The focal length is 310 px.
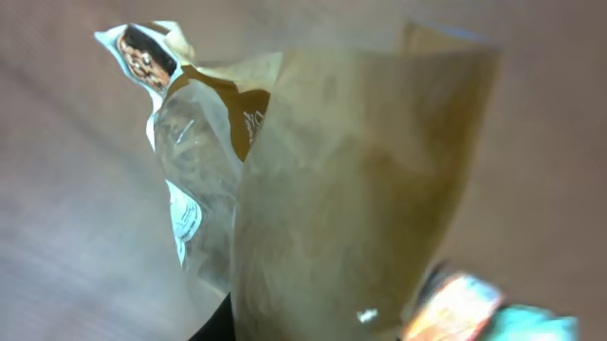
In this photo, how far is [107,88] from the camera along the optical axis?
232 mm

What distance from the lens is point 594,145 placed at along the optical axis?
10.57 inches

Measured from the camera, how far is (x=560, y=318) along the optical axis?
293 mm

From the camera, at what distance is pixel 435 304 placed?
0.260 metres

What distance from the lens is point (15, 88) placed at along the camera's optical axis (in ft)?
0.748

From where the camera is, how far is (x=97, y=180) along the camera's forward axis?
0.244m

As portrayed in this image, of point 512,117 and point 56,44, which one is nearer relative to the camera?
point 56,44

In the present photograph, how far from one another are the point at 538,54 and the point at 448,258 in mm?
188

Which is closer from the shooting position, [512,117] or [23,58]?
[23,58]

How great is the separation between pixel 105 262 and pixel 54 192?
0.069 meters

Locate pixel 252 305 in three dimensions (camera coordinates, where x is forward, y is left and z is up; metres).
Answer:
(0.069, 0.011, -0.031)

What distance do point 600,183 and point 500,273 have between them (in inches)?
4.72

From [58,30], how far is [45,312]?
230mm

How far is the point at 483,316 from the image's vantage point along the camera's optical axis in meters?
0.258

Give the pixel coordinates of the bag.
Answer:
[351, 189]

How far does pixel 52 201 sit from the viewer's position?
24.4 centimetres

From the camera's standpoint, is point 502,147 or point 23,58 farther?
point 502,147

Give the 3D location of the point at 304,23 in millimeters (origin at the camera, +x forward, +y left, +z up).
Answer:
(235, -3, 112)
